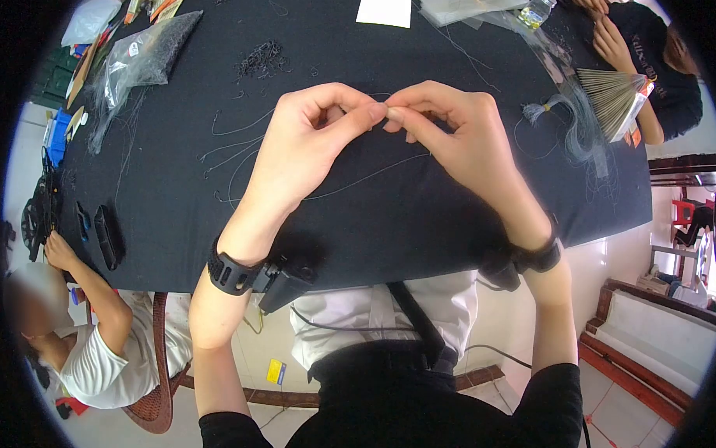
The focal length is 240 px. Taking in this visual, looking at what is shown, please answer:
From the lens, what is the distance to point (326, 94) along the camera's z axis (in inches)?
5.86

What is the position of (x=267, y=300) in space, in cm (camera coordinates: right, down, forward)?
(-8.5, 7.1, 20.6)

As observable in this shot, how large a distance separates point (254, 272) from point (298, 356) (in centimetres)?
33.4

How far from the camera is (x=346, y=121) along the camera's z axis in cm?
14.5

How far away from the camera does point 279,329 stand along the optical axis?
1002mm

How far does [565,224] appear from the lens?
0.788ft

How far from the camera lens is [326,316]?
1.384ft

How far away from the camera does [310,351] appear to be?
1.344ft

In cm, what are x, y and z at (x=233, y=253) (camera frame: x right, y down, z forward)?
(-9.3, 2.1, 16.1)

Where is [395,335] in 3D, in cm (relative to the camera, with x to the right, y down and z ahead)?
(6.7, 20.4, 39.9)

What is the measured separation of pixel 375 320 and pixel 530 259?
311mm

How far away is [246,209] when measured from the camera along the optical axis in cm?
14.8

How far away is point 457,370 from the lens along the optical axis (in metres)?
0.933

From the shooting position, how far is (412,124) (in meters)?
0.159
